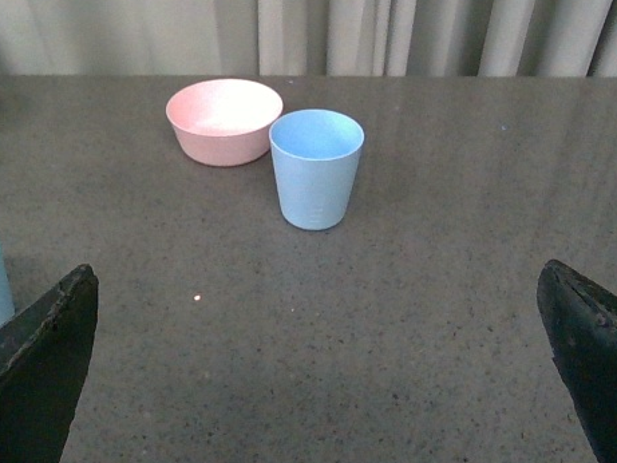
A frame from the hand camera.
The off-center distance of the cup seen at 317,143 from the gripper centerline is 32 millimetres right.
Counting only the direction the gripper points, the cup seen at 317,143 is ahead of the jaw tips by 344 millimetres.
